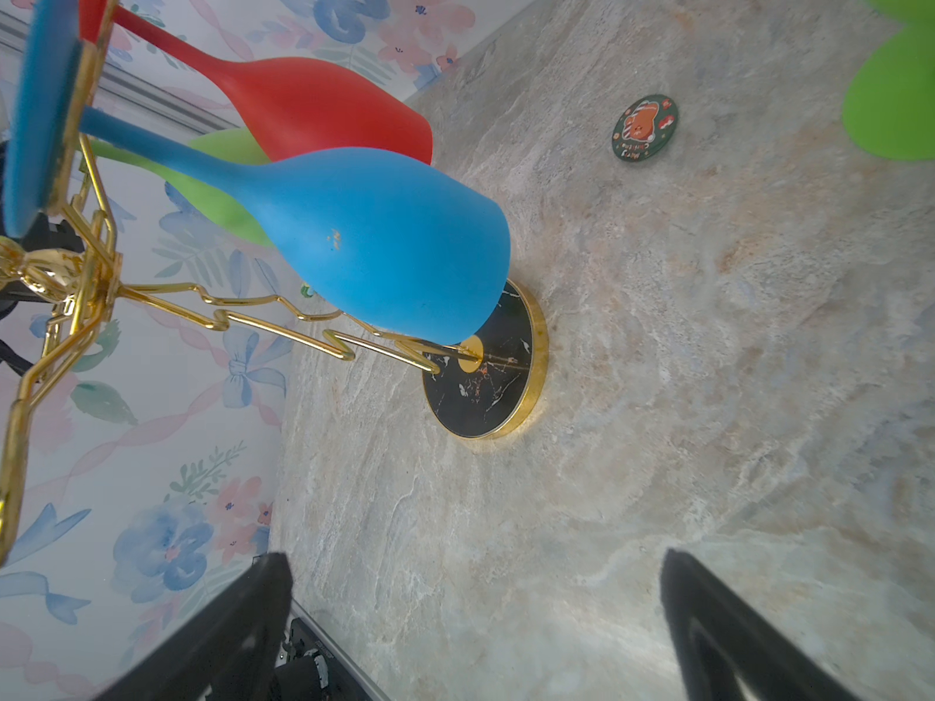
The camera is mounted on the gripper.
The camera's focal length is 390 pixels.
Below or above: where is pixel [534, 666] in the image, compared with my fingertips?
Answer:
below
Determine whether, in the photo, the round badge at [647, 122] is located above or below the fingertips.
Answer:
above
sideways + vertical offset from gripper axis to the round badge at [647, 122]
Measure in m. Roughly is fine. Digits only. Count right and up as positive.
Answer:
[0.14, 0.10]
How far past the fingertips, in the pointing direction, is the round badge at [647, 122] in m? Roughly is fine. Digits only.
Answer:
0.28
